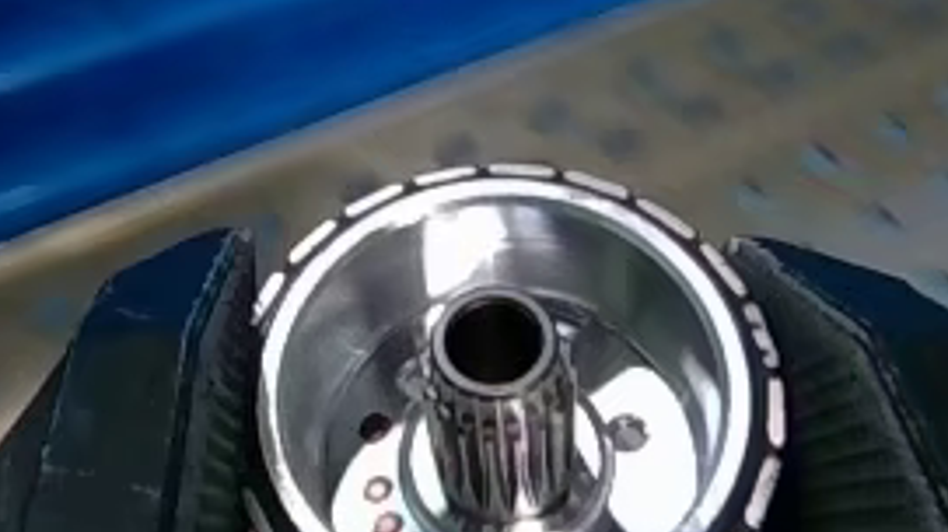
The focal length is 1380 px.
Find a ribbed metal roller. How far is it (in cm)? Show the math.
Location: (522, 390)
Edges: (262, 449), (779, 468)
Span in the image = √((779 - 262)² + (468 - 449)²) = 517 px
Actual span ≈ 3.1 cm
Distance = focal length × actual span / span in the image = 1380 × 3.1 / 517 = 8.3 cm
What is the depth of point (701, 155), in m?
0.21
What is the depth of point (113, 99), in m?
0.19
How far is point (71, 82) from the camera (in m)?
0.19
